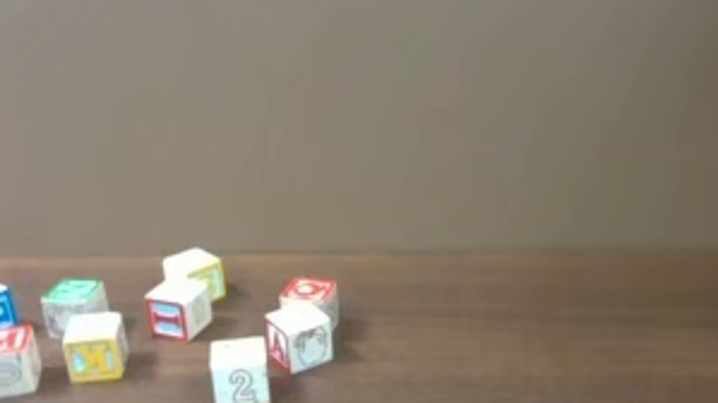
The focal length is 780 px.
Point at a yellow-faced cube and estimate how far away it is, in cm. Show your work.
Position in the image: (97, 349)
Edges: (94, 313), (94, 380)
Span in the image = 380 − 313 = 67 px
Physical span ≈ 4.0 cm
Depth = focal length × physical span ÷ span in the image = 780 × 4.0 ÷ 67 = 46.6 cm
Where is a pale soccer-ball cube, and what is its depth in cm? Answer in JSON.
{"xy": [241, 375], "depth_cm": 43.2}
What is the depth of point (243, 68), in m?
0.574
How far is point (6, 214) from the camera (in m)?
0.616
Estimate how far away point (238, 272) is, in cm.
60.3
